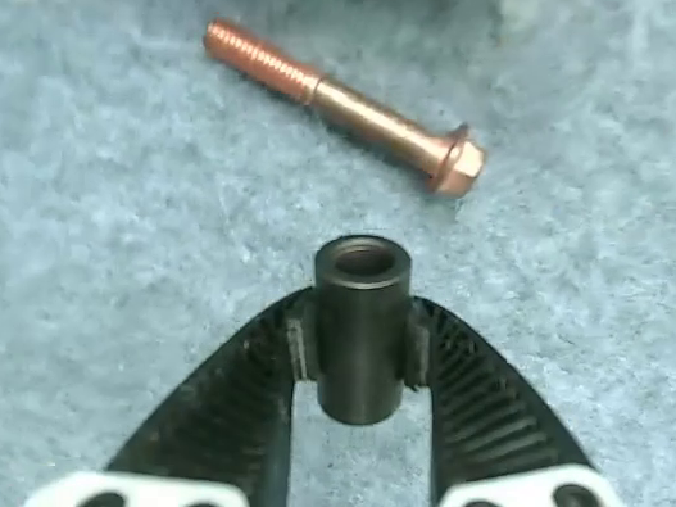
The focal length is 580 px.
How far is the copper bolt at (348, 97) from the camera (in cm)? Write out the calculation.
True size ~ 7.4 cm
Edge pixels: (219, 18), (477, 176)
Size in pixels = sqrt((477 - 219)**2 + (176 - 18)**2) = 303 px
Depth = focal length * true size / size in pixels = 580 * 7.4 / 303 = 14.2 cm
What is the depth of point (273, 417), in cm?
8.9
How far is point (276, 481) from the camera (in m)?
0.08
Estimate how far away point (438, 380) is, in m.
0.10
